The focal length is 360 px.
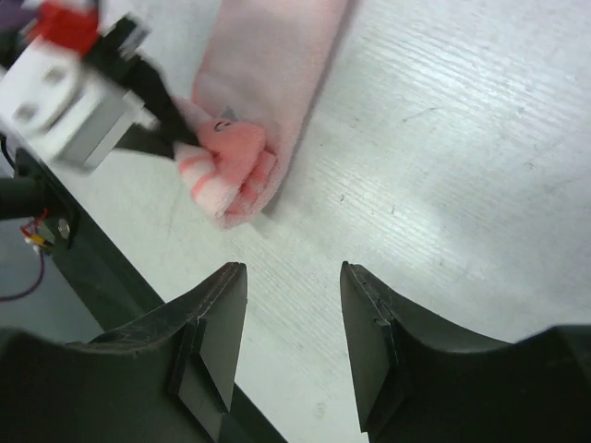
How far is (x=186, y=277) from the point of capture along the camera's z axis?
0.38 metres

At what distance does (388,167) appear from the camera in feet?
0.79

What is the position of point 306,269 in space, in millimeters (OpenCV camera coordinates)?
(10, 39, 289)

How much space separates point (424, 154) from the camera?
22.5 cm

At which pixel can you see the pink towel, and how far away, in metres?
(268, 65), 0.283 metres

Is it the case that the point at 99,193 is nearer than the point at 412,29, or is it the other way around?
the point at 412,29

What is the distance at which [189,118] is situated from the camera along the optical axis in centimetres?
29.3

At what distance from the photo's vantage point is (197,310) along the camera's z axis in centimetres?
9.1

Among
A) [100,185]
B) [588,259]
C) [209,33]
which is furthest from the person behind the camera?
[100,185]

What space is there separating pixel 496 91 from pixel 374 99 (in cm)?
7.2

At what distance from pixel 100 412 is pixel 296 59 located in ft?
0.87

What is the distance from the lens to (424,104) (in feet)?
0.73

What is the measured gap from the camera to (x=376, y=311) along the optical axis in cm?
9.0

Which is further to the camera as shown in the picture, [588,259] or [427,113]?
[427,113]

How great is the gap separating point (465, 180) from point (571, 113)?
0.06 m

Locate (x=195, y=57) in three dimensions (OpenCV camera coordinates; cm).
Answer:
(-9.0, -14.8, 32.9)

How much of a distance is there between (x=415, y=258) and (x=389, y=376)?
0.17m

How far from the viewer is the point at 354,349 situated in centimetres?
12.0
